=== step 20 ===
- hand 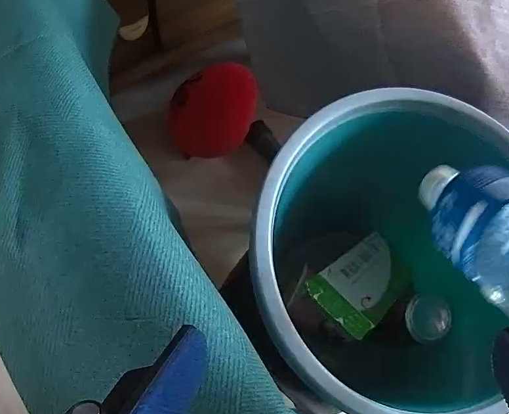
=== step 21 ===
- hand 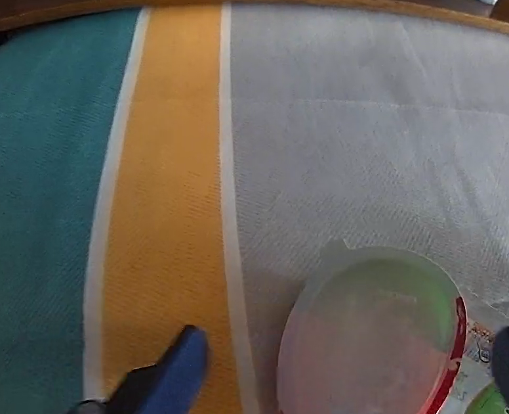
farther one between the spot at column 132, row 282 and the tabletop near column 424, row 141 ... the tabletop near column 424, row 141
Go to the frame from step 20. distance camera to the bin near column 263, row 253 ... 22 cm
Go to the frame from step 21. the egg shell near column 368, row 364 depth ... 11 cm
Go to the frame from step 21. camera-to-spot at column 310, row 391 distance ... 11 cm
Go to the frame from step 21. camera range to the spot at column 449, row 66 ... 23 cm
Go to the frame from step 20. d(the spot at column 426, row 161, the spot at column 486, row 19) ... 14 cm
